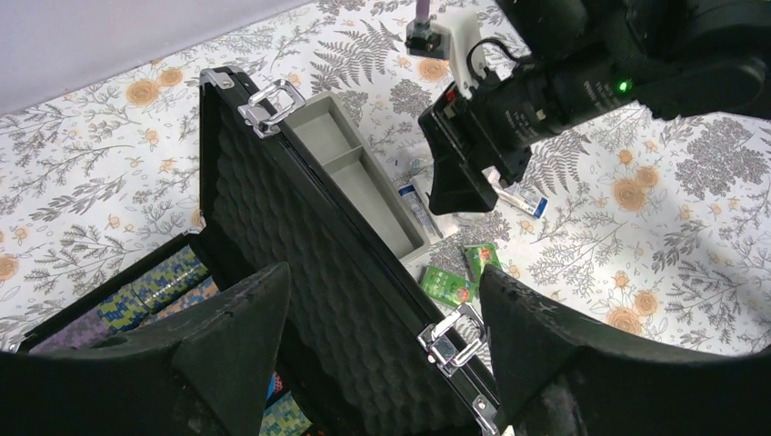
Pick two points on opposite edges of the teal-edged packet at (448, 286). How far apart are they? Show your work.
Actual size ≈ 3.3 cm
Edges: (442, 301), (453, 275)
Size in the image = √((453 − 442)² + (301 − 275)²) = 28 px
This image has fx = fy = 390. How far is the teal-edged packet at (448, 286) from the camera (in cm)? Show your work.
Distance = focal length × actual size / size in the image = 390 × 3.3 / 28 = 46.0 cm
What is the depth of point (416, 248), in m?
0.465
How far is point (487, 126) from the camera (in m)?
0.314
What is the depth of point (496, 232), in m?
0.484
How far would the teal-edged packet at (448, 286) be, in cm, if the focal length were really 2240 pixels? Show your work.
Distance = focal length × actual size / size in the image = 2240 × 3.3 / 28 = 264.0 cm
